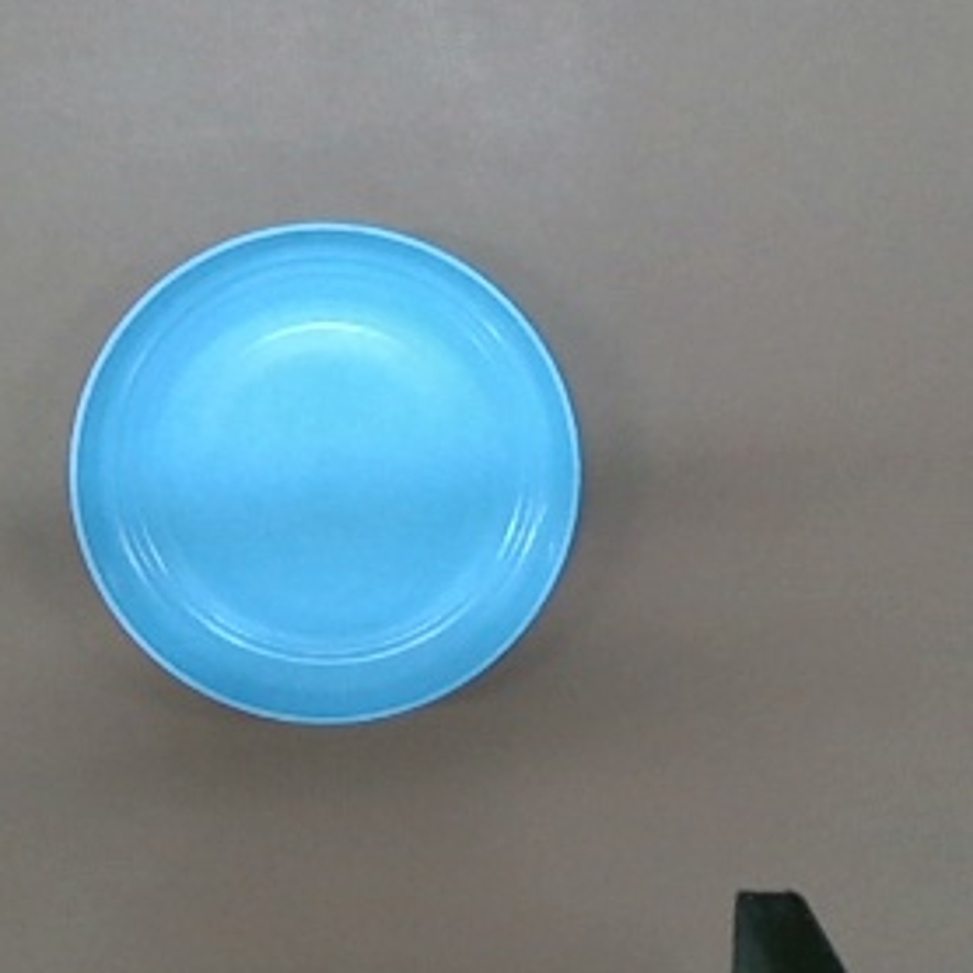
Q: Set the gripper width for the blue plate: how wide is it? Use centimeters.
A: 19.7
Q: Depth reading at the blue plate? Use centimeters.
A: 54.4
